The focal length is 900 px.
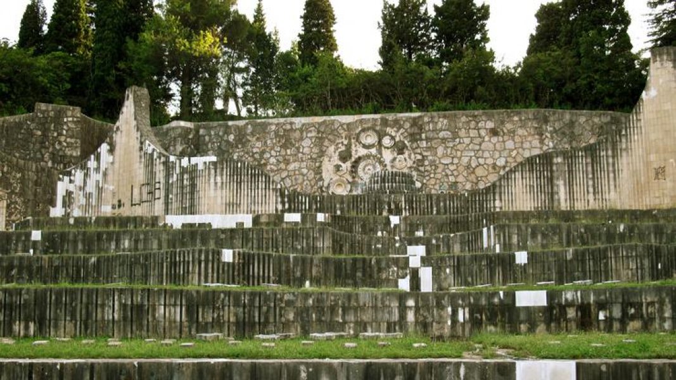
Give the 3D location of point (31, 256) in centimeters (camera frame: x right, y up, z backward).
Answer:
(-563, -122, -1658)

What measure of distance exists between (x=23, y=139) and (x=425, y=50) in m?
18.0

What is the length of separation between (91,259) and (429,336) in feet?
21.4

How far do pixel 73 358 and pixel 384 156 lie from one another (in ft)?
60.2

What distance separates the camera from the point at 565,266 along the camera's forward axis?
50.7 ft

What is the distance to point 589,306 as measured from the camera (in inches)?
531

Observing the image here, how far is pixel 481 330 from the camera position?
1378cm

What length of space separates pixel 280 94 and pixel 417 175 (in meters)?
9.46

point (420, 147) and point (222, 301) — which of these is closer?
point (222, 301)

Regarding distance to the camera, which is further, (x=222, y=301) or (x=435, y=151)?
(x=435, y=151)

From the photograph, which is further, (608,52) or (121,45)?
(121,45)

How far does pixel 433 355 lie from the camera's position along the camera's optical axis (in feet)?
36.4

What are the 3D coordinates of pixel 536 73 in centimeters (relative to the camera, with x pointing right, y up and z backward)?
(705, 413, -3209)

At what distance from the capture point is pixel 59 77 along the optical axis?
37.0 m

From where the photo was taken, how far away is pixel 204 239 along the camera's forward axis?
17.8 metres

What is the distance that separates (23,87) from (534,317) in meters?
26.7

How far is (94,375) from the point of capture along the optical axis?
35.8 feet

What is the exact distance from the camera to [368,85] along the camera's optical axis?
33.5m

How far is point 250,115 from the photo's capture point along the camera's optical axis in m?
35.2

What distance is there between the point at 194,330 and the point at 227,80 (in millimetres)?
24424

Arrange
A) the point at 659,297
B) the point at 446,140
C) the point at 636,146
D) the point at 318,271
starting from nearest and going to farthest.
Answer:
the point at 659,297 → the point at 318,271 → the point at 636,146 → the point at 446,140

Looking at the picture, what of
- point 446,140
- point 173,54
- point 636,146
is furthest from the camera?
point 173,54

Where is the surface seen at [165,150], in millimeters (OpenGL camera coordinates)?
(-5464, 1251, -28531)
